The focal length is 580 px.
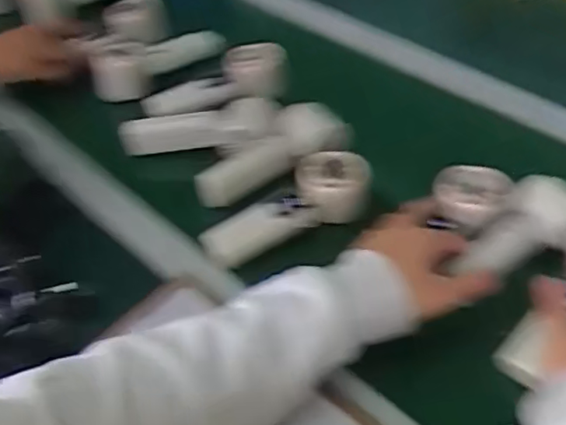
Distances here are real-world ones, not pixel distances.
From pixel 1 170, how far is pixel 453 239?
1.517 feet

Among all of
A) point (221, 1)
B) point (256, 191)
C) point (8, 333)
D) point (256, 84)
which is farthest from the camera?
point (221, 1)

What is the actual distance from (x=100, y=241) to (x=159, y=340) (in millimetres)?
202

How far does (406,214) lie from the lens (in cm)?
54.9

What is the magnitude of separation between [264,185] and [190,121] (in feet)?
0.378

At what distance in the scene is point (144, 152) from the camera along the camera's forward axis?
0.681 m

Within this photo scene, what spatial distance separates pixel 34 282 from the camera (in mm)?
541

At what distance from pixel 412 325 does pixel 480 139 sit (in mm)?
334

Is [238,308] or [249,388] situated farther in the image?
[238,308]

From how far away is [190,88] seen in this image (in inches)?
28.36

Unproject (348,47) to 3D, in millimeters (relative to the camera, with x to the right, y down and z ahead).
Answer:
(95, -237, 830)

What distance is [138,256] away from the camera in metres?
0.580

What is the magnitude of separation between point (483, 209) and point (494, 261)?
0.053 meters

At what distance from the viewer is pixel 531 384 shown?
44.8cm

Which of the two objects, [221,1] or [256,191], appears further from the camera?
[221,1]

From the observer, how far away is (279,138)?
0.639 meters

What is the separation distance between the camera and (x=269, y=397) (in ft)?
1.366

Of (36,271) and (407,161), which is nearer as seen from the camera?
(36,271)

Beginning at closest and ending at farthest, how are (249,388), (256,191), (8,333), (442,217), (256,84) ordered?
(249,388), (8,333), (442,217), (256,191), (256,84)

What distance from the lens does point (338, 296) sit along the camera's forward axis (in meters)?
0.435

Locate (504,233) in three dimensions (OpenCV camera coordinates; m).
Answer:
(0.204, 0.019, 0.530)

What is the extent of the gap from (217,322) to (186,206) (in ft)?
1.076

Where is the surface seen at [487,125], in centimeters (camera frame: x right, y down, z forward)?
(25.6, -10.9, 71.9)
